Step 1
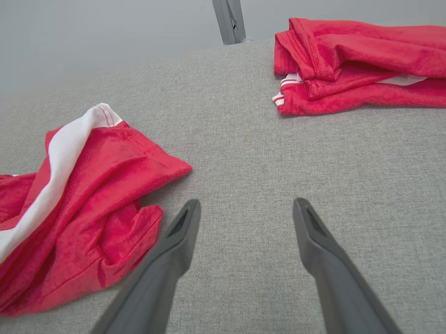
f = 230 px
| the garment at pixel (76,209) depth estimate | 18 cm |
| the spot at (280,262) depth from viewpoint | 16 cm |
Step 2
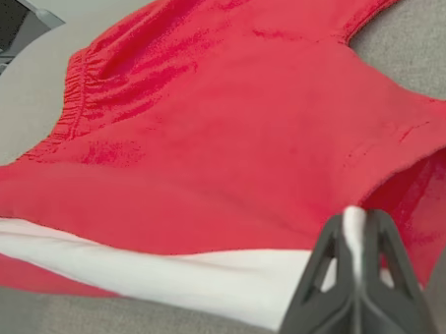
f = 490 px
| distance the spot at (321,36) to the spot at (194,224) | 14 cm |
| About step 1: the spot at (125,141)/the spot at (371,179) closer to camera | The spot at (371,179) |
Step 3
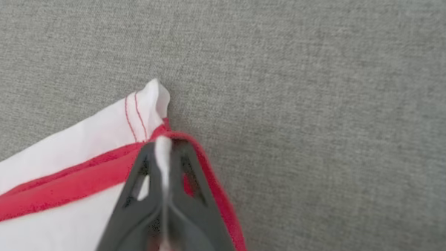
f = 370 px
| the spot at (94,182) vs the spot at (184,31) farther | The spot at (184,31) |
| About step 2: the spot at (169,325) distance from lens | 28 cm |
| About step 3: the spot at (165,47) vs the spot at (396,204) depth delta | 3 cm |
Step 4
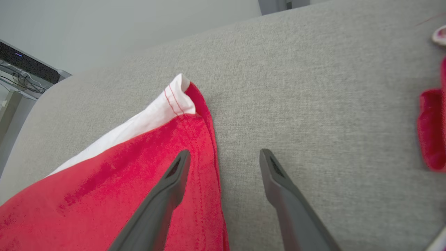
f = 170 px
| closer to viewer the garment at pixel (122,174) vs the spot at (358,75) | The spot at (358,75) |
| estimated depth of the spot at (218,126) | 15 cm |
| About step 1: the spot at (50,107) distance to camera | 39 cm |
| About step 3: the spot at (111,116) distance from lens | 15 cm |
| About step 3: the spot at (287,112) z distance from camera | 14 cm |
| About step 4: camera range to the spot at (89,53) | 66 cm |
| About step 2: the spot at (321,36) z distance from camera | 29 cm |
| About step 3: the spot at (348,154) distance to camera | 13 cm |
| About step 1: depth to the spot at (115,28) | 66 cm |
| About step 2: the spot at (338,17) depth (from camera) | 29 cm |
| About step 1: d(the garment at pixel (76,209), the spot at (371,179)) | 23 cm |
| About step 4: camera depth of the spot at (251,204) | 11 cm |
